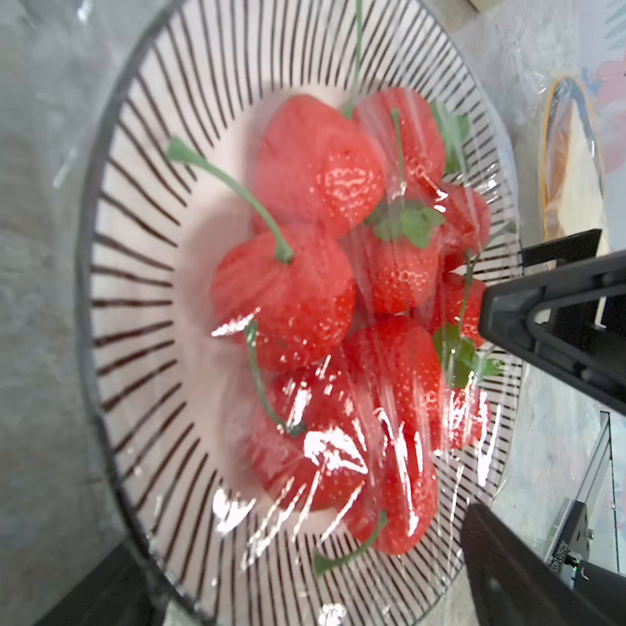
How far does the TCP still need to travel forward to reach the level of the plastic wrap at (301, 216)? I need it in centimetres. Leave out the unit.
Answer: 4.1
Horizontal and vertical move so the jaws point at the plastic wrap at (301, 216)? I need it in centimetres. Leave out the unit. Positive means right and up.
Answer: [-0.7, +6.7]
